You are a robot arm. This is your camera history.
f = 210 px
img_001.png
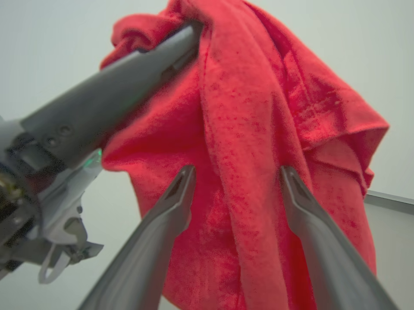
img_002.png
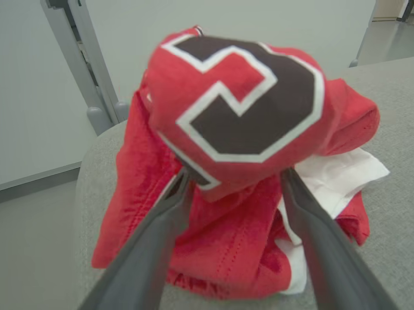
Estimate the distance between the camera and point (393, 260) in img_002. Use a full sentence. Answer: The distance from the camera to point (393, 260) in img_002 is 135 millimeters.
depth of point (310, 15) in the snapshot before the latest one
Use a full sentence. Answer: Judging by eye, point (310, 15) in the snapshot before the latest one is 606 millimeters from the camera.
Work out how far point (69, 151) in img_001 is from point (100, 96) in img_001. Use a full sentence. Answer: The segment joining point (69, 151) in img_001 and point (100, 96) in img_001 has a length of 25 millimeters.
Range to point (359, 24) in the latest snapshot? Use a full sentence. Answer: Looking through the camera, point (359, 24) in the latest snapshot is about 733 millimeters away.
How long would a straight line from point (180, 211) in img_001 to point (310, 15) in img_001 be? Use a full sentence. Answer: A string stretched from point (180, 211) in img_001 to point (310, 15) in img_001 would measure 762 millimeters.
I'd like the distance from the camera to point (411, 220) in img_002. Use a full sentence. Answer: The distance from the camera to point (411, 220) in img_002 is 153 millimeters.
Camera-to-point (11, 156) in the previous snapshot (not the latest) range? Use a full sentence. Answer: Measured from the camera, point (11, 156) in the previous snapshot (not the latest) is 82 millimeters away.
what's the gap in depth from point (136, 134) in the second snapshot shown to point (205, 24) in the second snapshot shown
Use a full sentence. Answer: Along the optical axis, point (205, 24) in the second snapshot shown is offset behind point (136, 134) in the second snapshot shown by 423 millimeters.
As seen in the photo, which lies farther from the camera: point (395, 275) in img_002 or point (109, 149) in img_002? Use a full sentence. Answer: In terms of distance to the camera, between point (395, 275) in img_002 and point (109, 149) in img_002 the larger belongs to point (109, 149) in img_002.
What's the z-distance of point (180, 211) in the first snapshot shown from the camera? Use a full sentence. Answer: The image puts point (180, 211) in the first snapshot shown at a depth of 85 millimeters.
